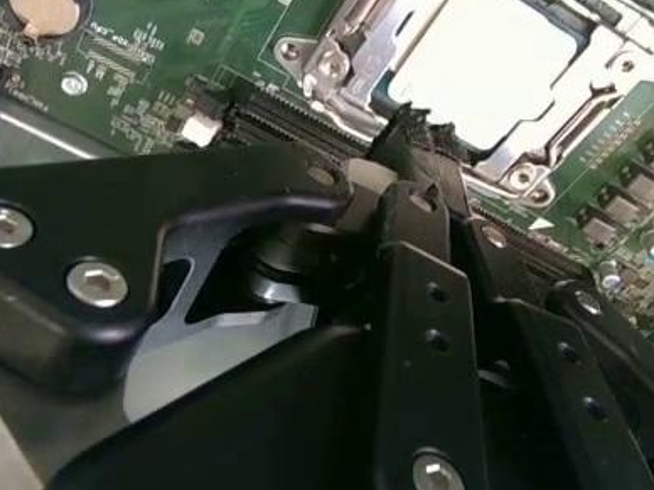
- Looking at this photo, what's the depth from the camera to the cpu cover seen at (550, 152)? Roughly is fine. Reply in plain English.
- The cpu cover seen at (550, 152) sits about 8 in away.
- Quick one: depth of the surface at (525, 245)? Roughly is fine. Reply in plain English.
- Looks like 9 in.
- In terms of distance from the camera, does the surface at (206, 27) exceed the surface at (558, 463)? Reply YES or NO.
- YES
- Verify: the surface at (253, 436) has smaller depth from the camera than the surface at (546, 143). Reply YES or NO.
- YES
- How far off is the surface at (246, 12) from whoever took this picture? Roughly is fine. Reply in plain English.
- About 7 in.
